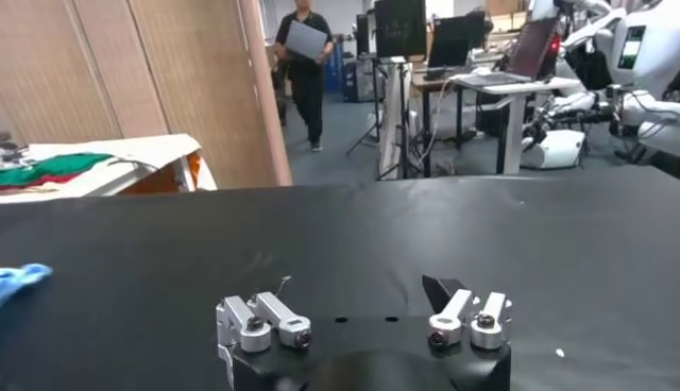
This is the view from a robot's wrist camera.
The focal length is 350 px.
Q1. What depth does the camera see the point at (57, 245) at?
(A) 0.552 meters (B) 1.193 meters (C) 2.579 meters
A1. A

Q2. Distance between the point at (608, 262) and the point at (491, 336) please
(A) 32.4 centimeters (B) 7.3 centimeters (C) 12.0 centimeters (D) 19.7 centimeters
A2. A

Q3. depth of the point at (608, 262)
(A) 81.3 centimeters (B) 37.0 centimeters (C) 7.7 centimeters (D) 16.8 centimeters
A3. B

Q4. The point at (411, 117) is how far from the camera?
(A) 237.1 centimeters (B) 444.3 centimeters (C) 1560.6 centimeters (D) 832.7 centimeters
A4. A

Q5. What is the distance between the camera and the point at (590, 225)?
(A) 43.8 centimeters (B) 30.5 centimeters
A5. A

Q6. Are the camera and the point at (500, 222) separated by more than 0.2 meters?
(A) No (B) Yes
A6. B

